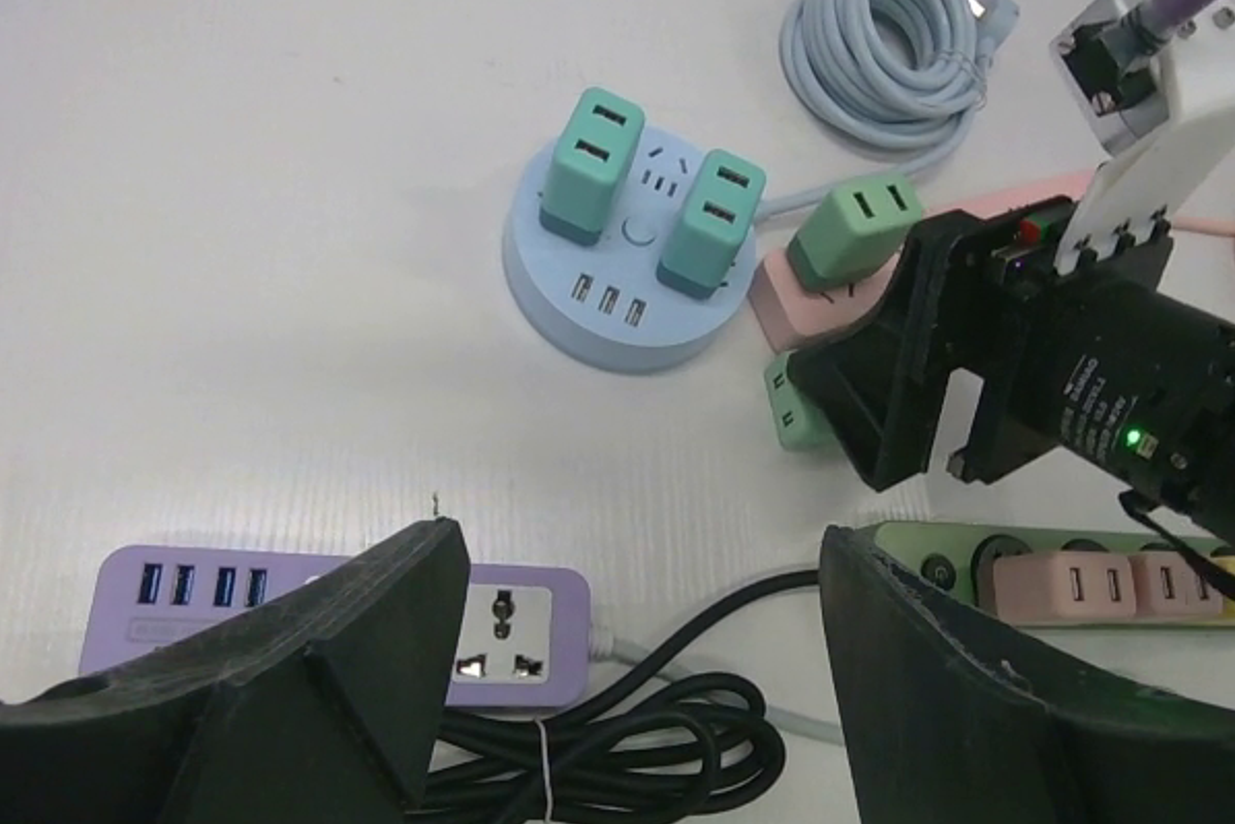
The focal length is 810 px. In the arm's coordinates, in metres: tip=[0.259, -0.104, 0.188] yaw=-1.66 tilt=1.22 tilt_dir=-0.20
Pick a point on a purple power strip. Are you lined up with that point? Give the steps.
Purple power strip: at (513, 637)
Going straight down, the gripper lands at: (530, 615)
Offset right in the image ≈ -0.006 m
Offset up in the image ≈ -0.008 m
Image right, in the arm's axes = (cos(yaw), sin(yaw)) = (cos(-1.66), sin(-1.66)) = (-0.089, -0.996)
Image up, in the arm's axes = (-sin(yaw), cos(yaw)) = (0.996, -0.089)
Move = offset right * image right + offset up * image up = -0.006 * (-0.089, -0.996) + (-0.008) * (0.996, -0.089) = (-0.007, 0.007) m
New position = tip + move = (0.259, -0.104) + (-0.007, 0.007) = (0.252, -0.097) m
Distance to move = sqrt((-0.007)^2 + 0.007^2) = 0.010 m
Lined up (within 0.02 m)? 0.010 < 0.02, so yes
